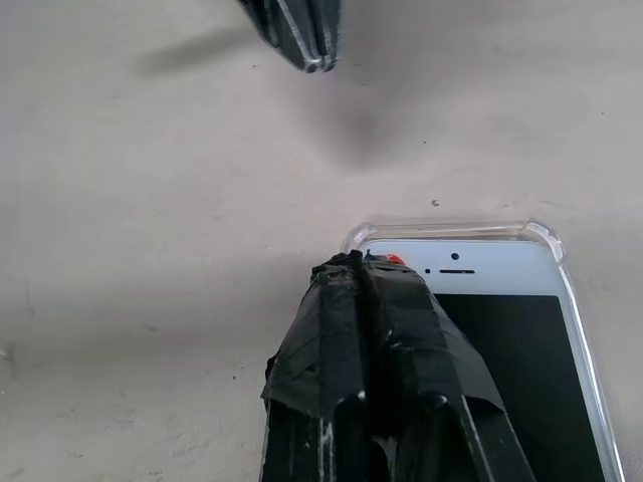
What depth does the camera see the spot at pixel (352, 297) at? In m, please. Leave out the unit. 0.073
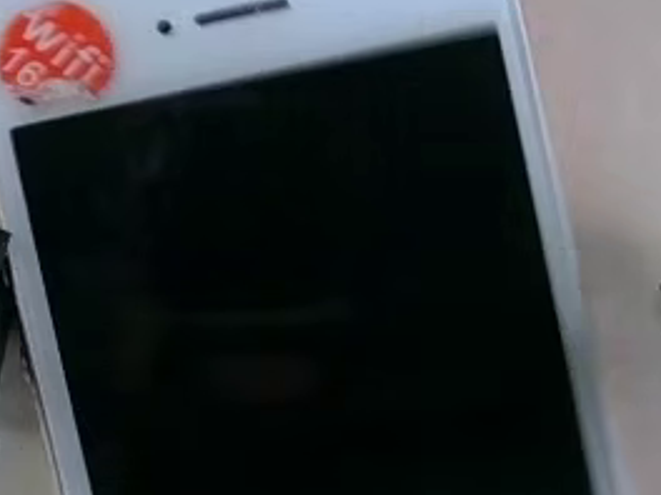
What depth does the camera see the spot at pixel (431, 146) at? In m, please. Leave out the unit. 0.096
